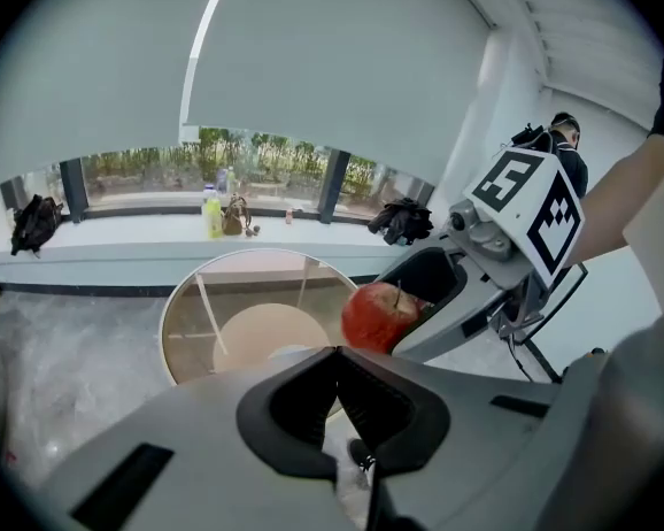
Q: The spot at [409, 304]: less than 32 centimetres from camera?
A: Yes.
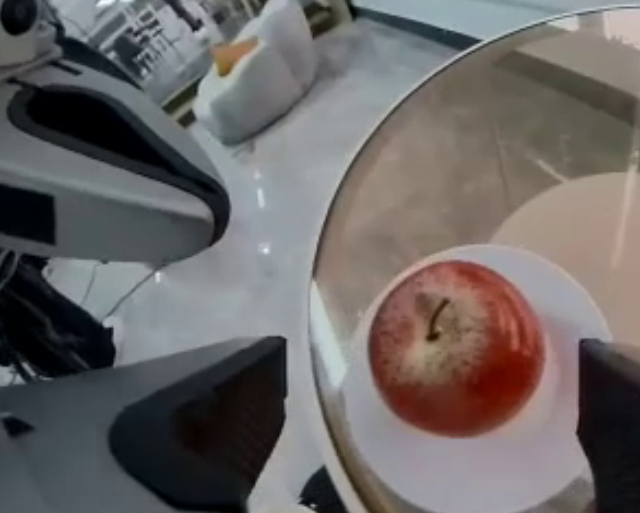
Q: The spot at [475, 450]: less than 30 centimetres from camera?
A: Yes.
